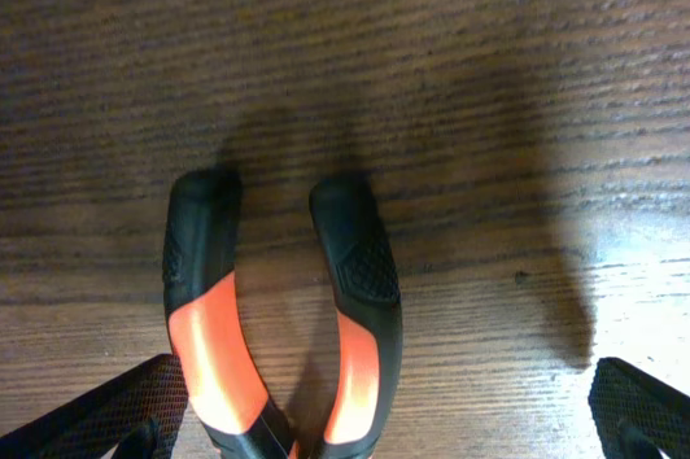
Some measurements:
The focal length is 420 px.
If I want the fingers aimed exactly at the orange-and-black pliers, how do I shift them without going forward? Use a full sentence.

To line the gripper up with the orange-and-black pliers, it should move 3.5 centimeters to the left and 1.6 centimeters down.

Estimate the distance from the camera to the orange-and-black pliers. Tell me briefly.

The orange-and-black pliers sit 10.3 centimeters from the camera.

